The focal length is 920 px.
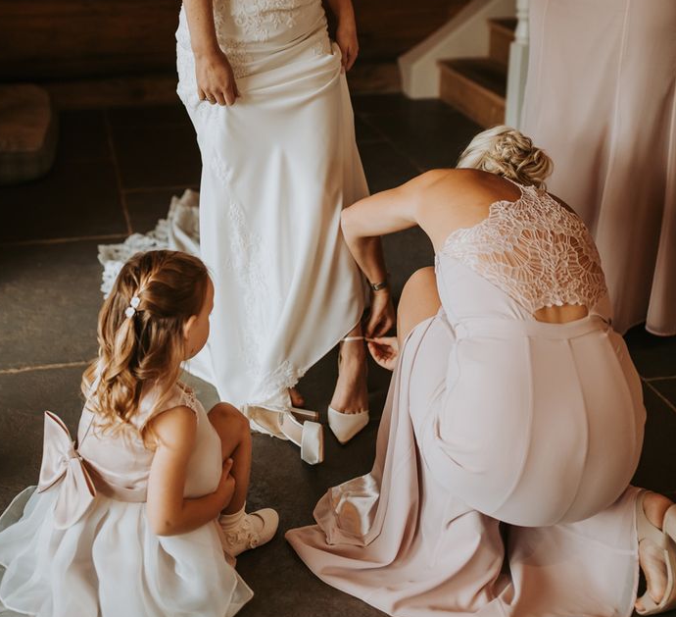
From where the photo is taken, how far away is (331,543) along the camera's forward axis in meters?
1.95

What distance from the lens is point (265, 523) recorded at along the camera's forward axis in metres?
1.99

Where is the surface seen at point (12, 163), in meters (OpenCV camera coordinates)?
(-1.41, -0.63, 3.97)

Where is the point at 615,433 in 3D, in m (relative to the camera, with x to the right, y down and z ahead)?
(0.50, 0.22, 1.65)

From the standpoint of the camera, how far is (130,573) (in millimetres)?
1684

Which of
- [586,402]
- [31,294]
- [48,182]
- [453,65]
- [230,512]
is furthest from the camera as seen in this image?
[453,65]

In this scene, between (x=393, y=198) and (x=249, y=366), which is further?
(x=249, y=366)

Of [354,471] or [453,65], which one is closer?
[354,471]

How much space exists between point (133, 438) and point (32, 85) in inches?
141

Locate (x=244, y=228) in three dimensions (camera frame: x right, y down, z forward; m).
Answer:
(-0.24, -0.20, 2.31)

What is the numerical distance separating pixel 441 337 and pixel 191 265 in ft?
1.70

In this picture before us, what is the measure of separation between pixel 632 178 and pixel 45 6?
10.6ft

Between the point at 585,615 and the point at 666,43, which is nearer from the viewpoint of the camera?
the point at 585,615

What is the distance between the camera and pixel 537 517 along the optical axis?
5.56ft

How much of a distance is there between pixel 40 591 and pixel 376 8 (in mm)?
3993

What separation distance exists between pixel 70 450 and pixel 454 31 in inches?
168

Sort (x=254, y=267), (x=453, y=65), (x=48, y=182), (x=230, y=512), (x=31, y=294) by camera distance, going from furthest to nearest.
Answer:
(x=453, y=65) → (x=48, y=182) → (x=31, y=294) → (x=254, y=267) → (x=230, y=512)

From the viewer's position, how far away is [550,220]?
1.73 metres

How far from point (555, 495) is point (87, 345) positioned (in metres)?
1.63

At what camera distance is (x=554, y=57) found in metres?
2.65

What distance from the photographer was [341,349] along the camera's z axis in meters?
2.43

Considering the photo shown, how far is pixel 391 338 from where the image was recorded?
237cm

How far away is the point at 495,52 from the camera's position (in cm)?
537
